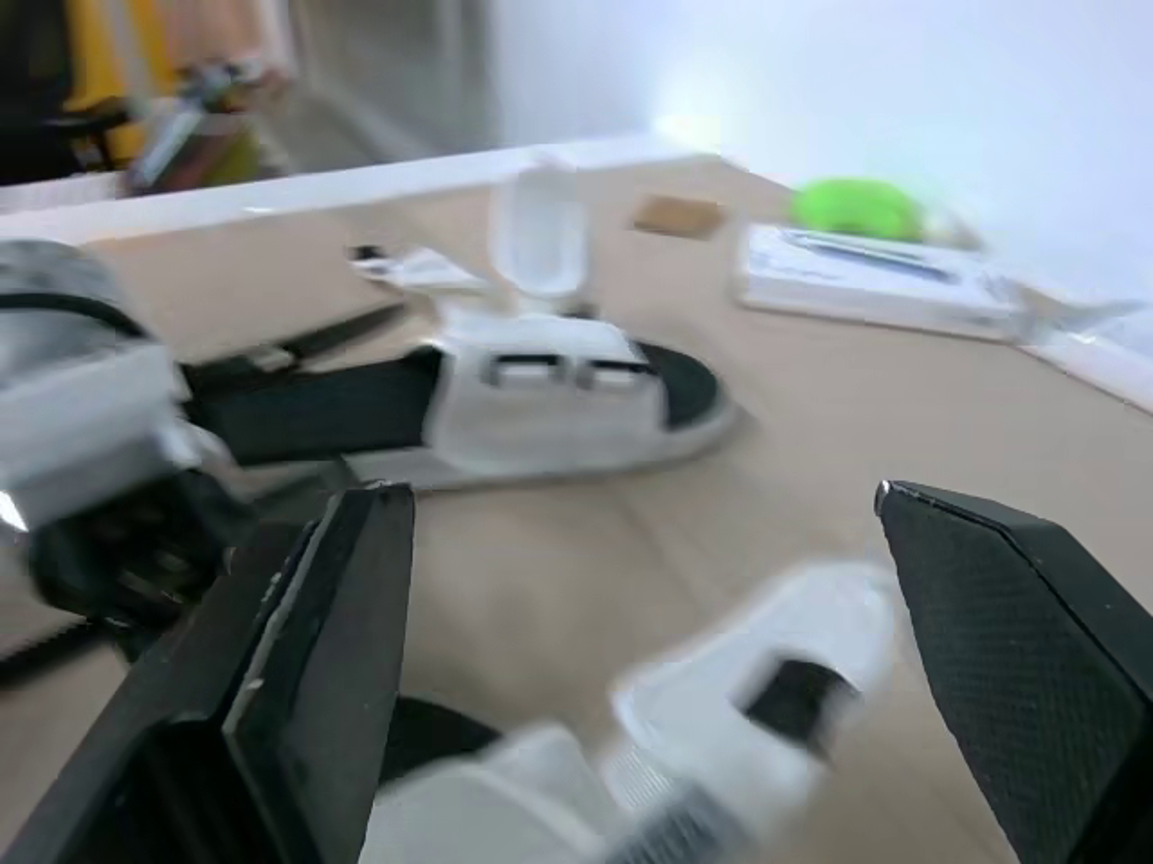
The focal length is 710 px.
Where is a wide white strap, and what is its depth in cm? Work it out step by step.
Location: (546, 395)
Edges: (435, 396), (663, 396)
Size in the image = 663 − 435 = 228 px
Actual size ≈ 10.3 cm
Depth = focal length × actual size ÷ size in the image = 710 × 10.3 ÷ 228 = 32.1 cm
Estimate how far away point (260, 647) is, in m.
0.06
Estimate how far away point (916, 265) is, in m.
0.52
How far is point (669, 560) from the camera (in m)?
0.30
